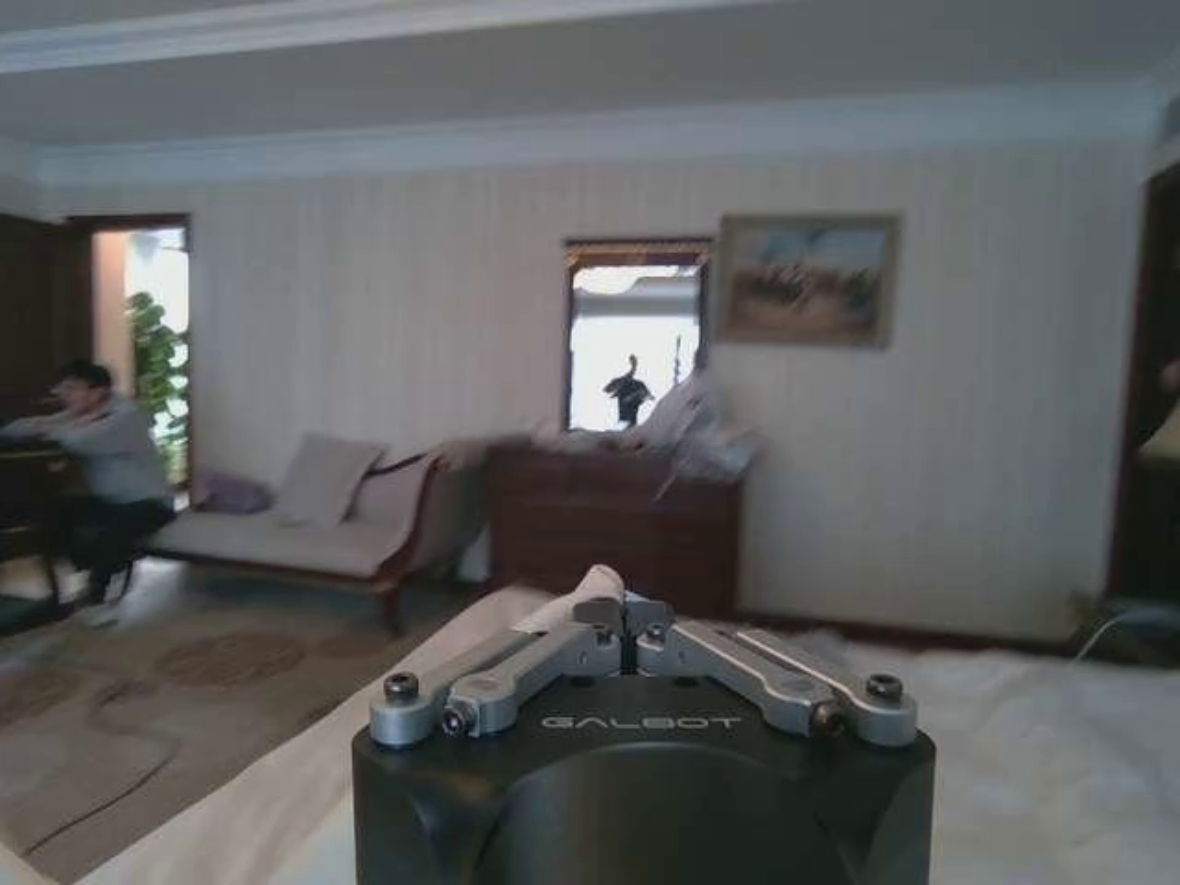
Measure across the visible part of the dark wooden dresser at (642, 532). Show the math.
True size ≈ 111.6 cm
Edges: (491, 522), (739, 539)
Apparent size = √((739 - 491)² + (539 - 522)²) = 249 px
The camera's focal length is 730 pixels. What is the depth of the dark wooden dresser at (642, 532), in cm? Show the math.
Depth = focal length · true size / apparent size = 730 · 111.6 / 249 = 327.2 cm
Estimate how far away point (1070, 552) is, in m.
3.160
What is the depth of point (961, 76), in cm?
296.8
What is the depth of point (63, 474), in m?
3.282
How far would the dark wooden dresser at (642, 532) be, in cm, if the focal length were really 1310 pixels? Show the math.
Depth = focal length · true size / apparent size = 1310 · 111.6 / 249 = 587.1 cm
